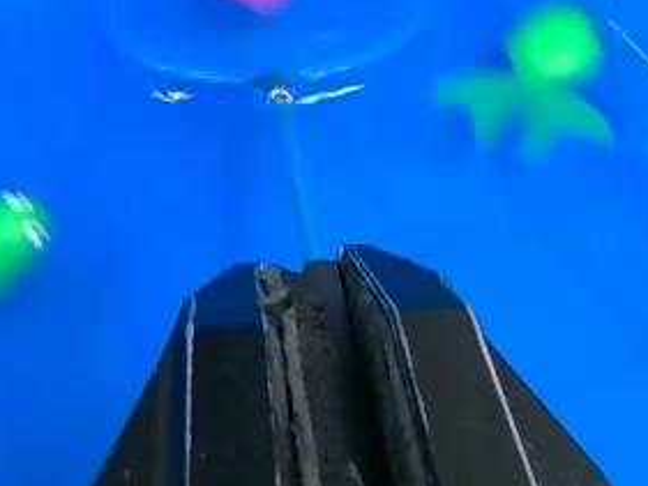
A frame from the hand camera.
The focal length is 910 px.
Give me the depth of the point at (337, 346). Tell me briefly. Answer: The range from the camera to the point at (337, 346) is 3.1 in.
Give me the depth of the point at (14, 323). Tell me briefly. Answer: The range from the camera to the point at (14, 323) is 6.4 in.
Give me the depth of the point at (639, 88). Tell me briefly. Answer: The range from the camera to the point at (639, 88) is 7.5 in.
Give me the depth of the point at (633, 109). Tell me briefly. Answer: The range from the camera to the point at (633, 109) is 7.5 in.
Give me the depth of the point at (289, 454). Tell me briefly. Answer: The range from the camera to the point at (289, 454) is 2.5 in.
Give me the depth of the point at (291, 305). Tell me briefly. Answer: The range from the camera to the point at (291, 305) is 3.2 in.
